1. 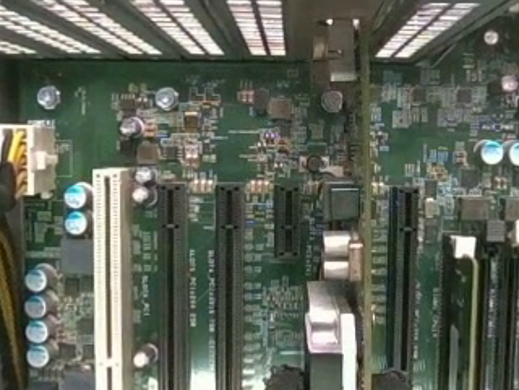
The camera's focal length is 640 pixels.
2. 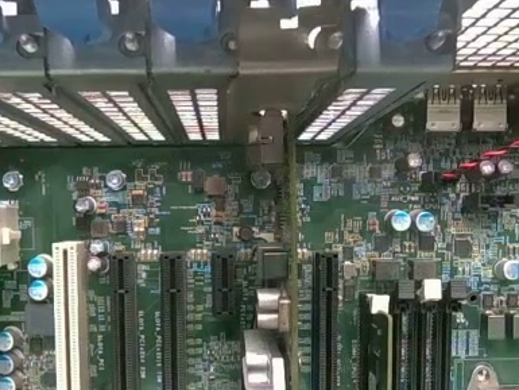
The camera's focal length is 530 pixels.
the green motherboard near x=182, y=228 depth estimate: 21.6 centimetres
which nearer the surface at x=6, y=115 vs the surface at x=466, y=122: the surface at x=6, y=115
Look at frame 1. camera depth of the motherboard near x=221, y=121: 23.0 centimetres
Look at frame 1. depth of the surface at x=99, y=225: 22.2 centimetres
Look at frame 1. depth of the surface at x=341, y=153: 22.8 centimetres
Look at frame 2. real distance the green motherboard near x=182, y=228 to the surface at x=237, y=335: 5.0 centimetres
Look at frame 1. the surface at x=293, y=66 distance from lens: 22.7 centimetres
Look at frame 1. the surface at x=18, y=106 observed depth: 23.3 centimetres
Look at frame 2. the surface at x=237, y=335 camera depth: 21.5 centimetres
